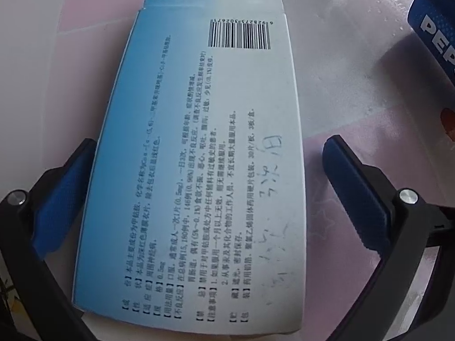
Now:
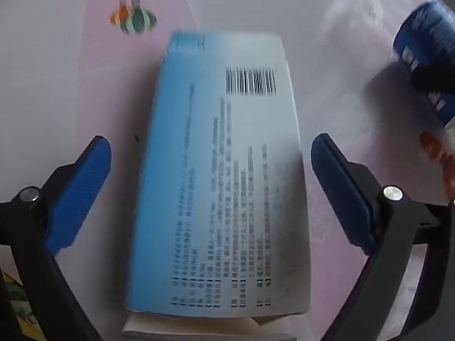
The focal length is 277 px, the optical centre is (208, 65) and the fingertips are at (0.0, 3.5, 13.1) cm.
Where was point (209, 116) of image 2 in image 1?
[185, 74]
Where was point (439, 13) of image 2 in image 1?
out of view
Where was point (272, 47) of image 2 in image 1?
out of view
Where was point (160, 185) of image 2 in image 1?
[116, 156]
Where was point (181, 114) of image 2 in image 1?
[151, 72]
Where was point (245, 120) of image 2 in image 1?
[230, 80]
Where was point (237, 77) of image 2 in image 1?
[223, 31]
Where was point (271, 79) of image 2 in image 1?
[264, 33]
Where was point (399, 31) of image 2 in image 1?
out of view
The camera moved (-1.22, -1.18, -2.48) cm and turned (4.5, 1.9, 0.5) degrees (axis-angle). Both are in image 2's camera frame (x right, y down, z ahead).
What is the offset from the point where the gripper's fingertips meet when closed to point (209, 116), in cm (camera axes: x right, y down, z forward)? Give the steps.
Same point in image 1: (185, 74)
Lens distortion: small
With the camera's turn undone = (185, 74) rotated by (-4.5, -1.9, -0.5) degrees = (176, 96)
Parallax in x = 176 - 209 = -33 px
Pixels from centre = 176 - 208 = -32 px
Depth = (focal length * move right - pixels from centre * move ahead) / parallax = (277 * (-1.22) - (-32) * (-2.48)) / (-33) = (-337.94 - 79.36) / (-33) = -417.3 / (-33) = 12.6 cm
Right of the camera = (x - centre x) * depth / focal length = (209 - 208) * 12.6 / 277 = 0.0 cm
Down from the camera = (y - centre y) * depth / focal length = (116 - 65) * 12.6 / 277 = 2.3 cm
From the fingertips = (right, down, depth) - fingertips = (0.0, 2.3, 12.6) - (0.0, 3.5, 13.1) = (0.0, -1.2, -0.5) cm
If I closed now, would that point be between the fingertips? maybe
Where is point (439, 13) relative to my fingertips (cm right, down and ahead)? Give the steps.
Same point in image 1: out of view, so can't triangulate
Estimated depth: about 15.3 cm
Right of the camera: about 17.6 cm
Down from the camera: about -4.0 cm
From the fingertips = (right, down, depth) - fingertips = (17.6, -4.0, 15.3) - (0.0, 3.5, 13.1) = (17.6, -7.5, 2.2) cm
If I closed now, would that point be between the fingertips? no
